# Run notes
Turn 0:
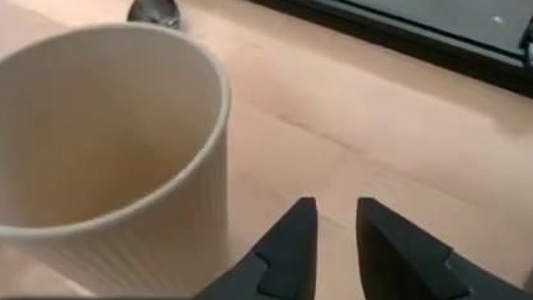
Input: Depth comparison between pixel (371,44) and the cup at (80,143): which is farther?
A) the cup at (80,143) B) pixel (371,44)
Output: B)
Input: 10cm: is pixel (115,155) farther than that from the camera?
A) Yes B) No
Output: A)
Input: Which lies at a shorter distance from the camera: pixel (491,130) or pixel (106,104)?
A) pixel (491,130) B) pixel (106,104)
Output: B)
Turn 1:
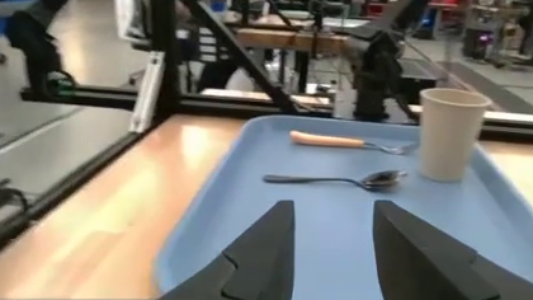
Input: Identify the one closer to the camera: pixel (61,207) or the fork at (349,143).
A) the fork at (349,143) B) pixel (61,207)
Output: B)
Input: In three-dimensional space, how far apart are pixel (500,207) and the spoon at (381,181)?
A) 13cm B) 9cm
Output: A)
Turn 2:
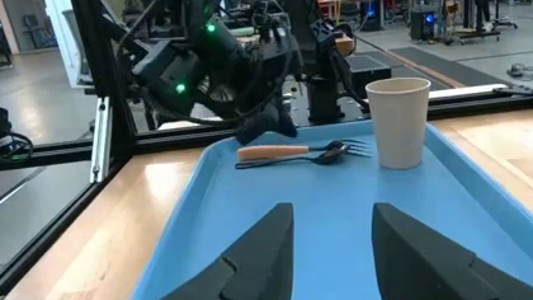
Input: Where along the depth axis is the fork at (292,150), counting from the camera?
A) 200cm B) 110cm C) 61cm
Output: C)
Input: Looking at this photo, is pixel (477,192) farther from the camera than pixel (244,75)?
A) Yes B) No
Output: B)
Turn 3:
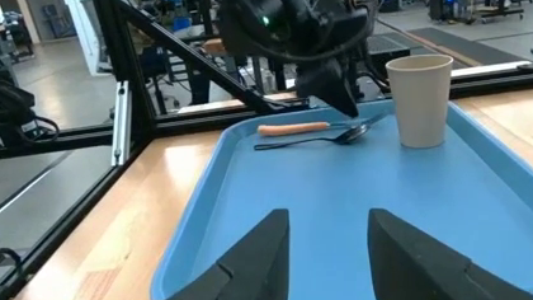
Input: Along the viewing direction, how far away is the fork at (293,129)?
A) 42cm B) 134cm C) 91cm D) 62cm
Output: D)
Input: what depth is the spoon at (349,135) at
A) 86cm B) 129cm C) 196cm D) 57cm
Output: D)
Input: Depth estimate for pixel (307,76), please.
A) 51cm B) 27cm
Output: A)
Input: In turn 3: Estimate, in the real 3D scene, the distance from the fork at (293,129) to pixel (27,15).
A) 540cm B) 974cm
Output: A)
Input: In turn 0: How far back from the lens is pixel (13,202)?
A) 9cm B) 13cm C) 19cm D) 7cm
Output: B)
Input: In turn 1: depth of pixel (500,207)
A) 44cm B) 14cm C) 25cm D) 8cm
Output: A)
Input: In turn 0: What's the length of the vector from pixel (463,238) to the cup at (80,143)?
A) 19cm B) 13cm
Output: A)
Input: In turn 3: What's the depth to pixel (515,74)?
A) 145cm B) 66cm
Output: B)
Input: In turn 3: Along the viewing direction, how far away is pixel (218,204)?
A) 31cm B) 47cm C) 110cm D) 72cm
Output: B)
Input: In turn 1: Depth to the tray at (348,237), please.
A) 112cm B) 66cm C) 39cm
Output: C)
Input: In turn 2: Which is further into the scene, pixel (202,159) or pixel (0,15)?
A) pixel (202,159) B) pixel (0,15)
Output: B)
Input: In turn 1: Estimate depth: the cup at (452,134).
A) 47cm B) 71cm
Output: A)
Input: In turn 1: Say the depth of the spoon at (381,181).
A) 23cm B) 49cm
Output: B)
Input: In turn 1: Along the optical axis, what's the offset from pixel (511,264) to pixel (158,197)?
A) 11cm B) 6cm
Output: A)
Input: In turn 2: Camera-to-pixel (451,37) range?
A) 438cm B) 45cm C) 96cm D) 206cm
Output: A)
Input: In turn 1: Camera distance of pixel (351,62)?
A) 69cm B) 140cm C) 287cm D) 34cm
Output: A)
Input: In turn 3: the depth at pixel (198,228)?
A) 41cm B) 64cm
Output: A)
